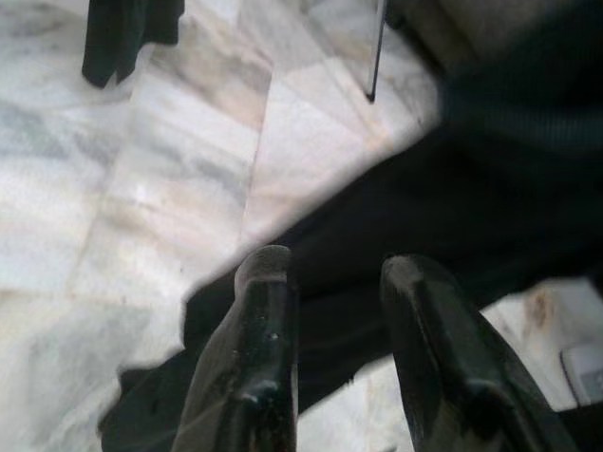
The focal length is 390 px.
What's the depth of the spot at (65, 139) in this frame?
~742 mm

Can you measure the spot at (226, 218) to the spot at (434, 356)?
~781 mm

How far back from the spot at (289, 422) is the spot at (224, 95) along the optical axis?
~907 mm

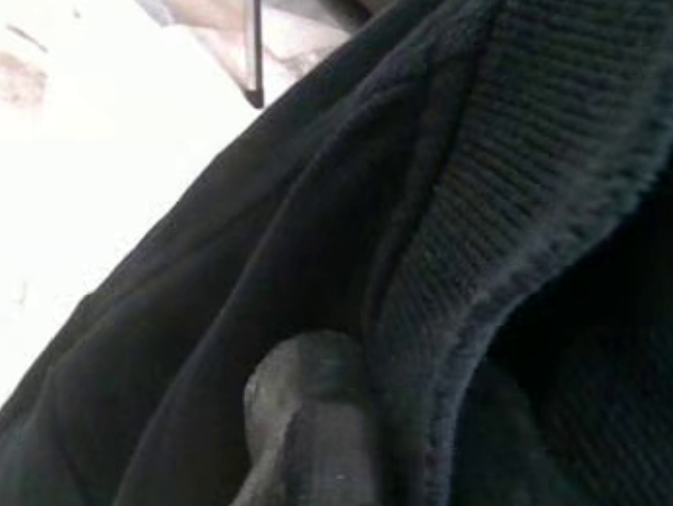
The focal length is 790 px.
What's the depth of the spot at (470, 322) in this frame?
~64 mm

Can you measure the spot at (390, 121) to the spot at (355, 144)?
~7 mm

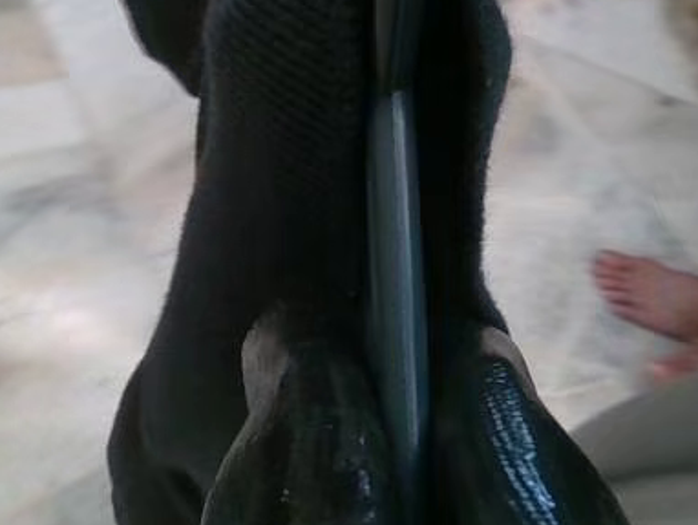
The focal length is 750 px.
What's the depth of the spot at (306, 288) in this frame?
~99 mm

Can you measure the spot at (306, 288) to the spot at (412, 171)?
~26 mm

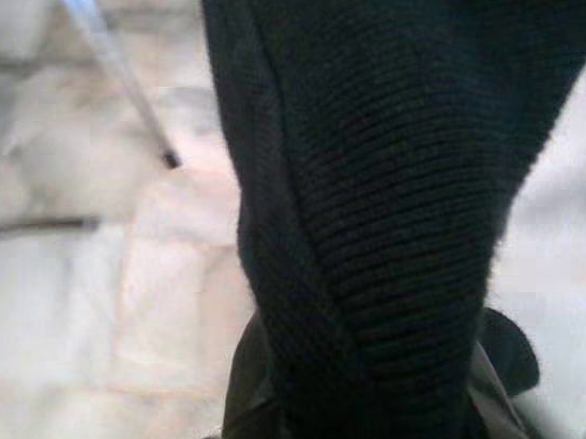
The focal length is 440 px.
What's the depth of the spot at (79, 155) in this frame?
~845 mm

Can you measure the spot at (68, 312) to the spot at (539, 214)?
~817 mm

